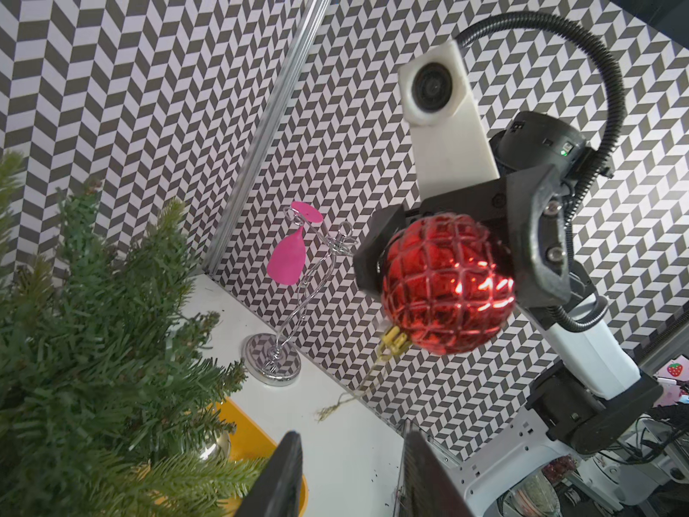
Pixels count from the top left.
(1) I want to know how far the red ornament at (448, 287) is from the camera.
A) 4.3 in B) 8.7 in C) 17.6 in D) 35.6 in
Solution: A
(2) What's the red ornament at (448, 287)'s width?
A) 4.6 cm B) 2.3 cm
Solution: A
